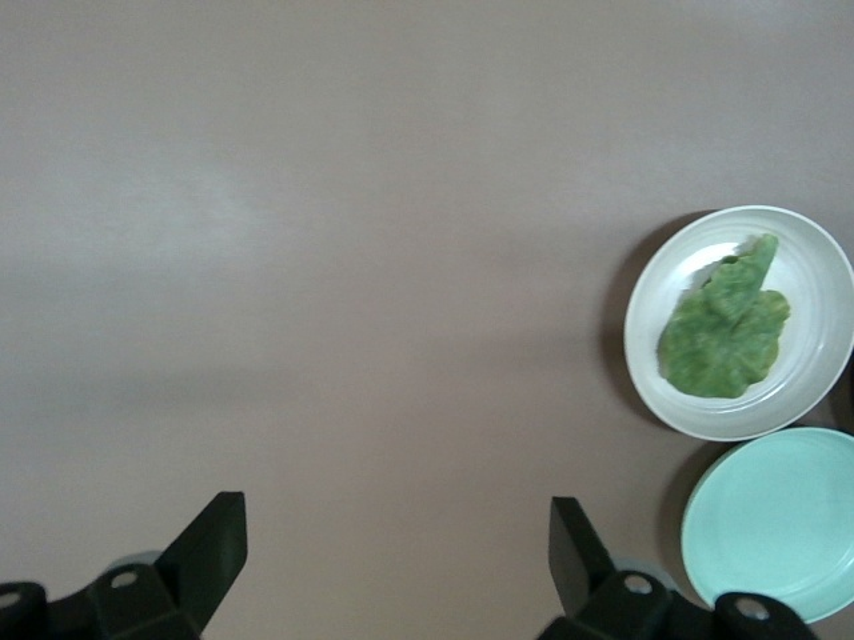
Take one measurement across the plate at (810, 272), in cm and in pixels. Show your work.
Physical size ~ 19.9 cm
Edges: (739, 207), (739, 439)
Size in pixels = 439 - 207 = 232 px
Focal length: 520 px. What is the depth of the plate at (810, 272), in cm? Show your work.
Distance = focal length * physical size / size in pixels = 520 * 19.9 / 232 = 44.6 cm
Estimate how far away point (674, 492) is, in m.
0.477
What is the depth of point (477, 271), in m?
0.432
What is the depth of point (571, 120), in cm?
41.2
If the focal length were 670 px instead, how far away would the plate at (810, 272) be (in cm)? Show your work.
Distance = focal length * physical size / size in pixels = 670 * 19.9 / 232 = 57.5 cm
